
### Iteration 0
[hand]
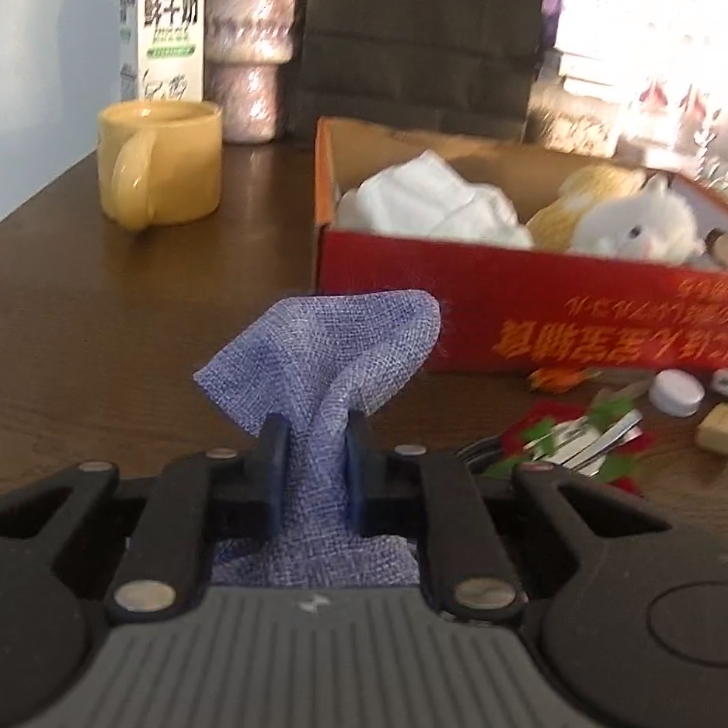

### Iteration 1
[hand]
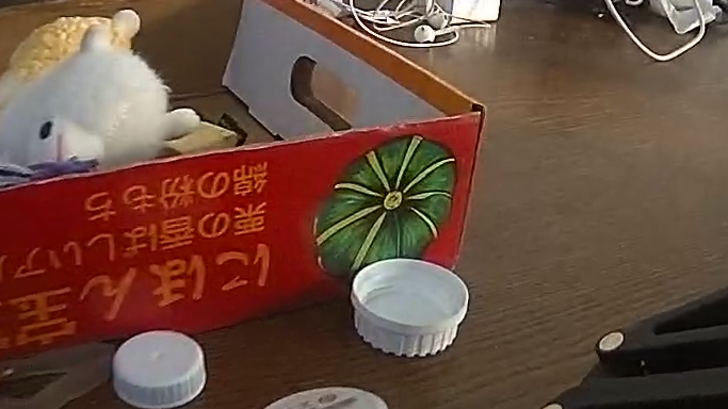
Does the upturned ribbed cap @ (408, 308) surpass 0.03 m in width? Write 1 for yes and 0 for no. 1
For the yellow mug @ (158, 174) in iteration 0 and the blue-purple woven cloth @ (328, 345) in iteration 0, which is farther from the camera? The yellow mug.
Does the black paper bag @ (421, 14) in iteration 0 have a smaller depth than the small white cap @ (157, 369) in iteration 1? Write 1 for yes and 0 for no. 0
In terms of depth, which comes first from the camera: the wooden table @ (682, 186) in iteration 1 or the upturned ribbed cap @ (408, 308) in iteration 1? The upturned ribbed cap.
